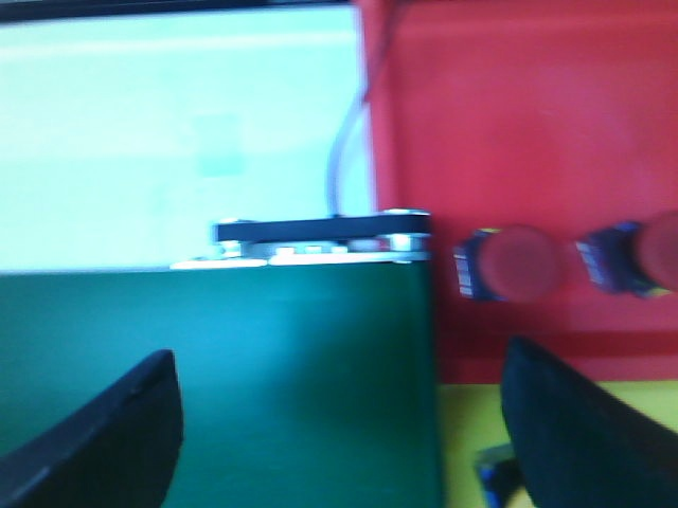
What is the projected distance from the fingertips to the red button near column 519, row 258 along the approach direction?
The red button near column 519, row 258: 132 mm.
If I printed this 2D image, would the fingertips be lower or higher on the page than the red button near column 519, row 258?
In the 2D image, the fingertips appear lower than the red button near column 519, row 258.
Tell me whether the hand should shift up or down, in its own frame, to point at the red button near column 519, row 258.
You'd move down.
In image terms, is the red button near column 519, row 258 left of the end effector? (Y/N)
N
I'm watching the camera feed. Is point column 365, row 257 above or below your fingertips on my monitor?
In the picture, point column 365, row 257 is above the fingertips.
